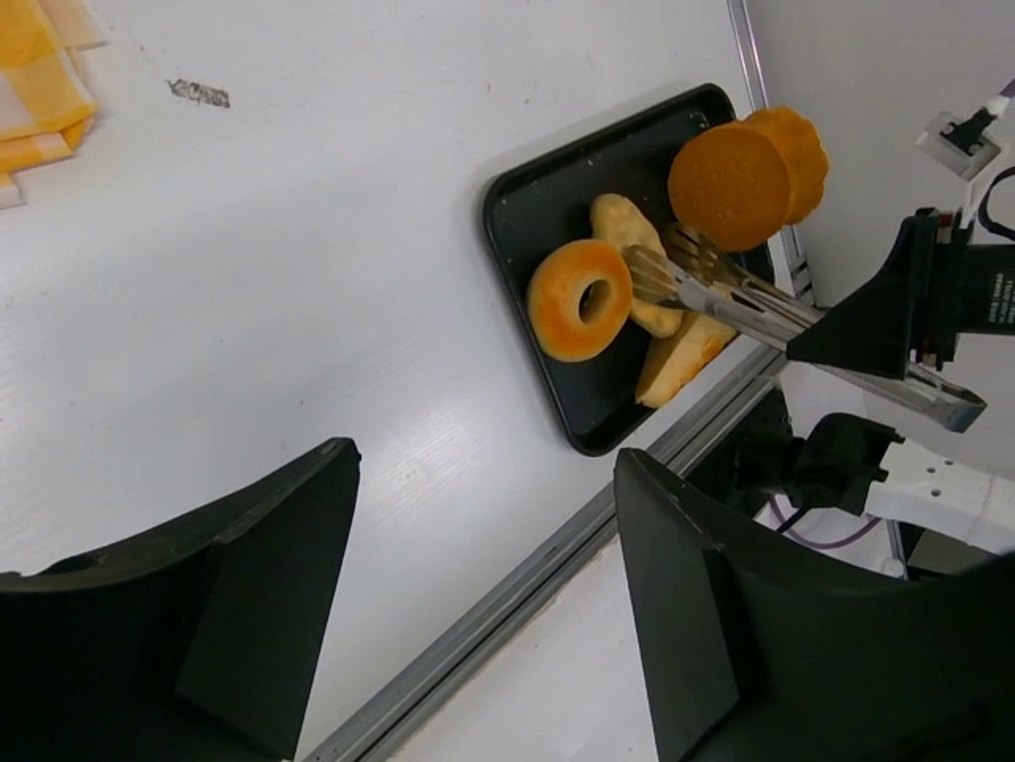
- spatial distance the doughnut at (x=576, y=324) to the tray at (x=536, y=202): 105 millimeters
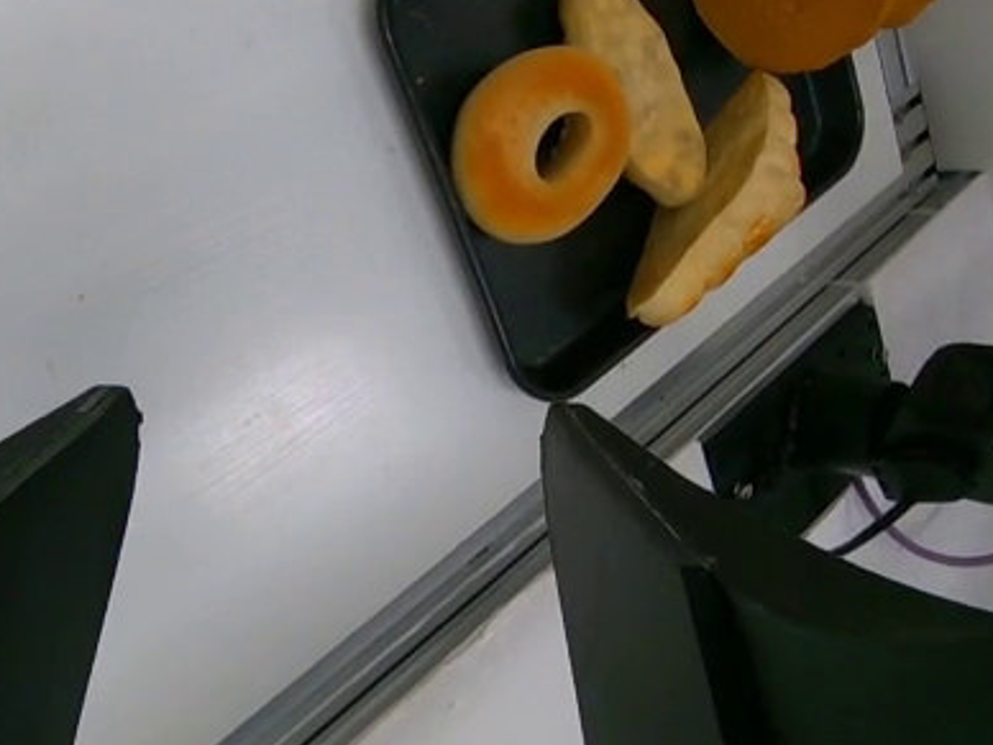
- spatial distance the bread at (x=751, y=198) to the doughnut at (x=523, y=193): 133 millimeters
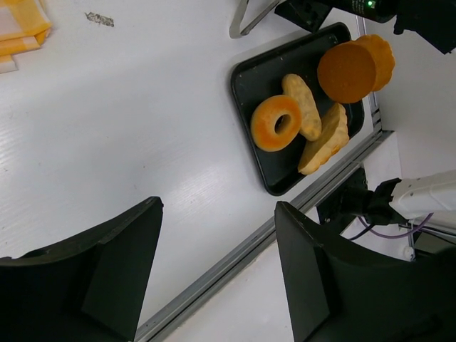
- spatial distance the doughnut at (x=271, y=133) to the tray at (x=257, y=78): 102 millimeters
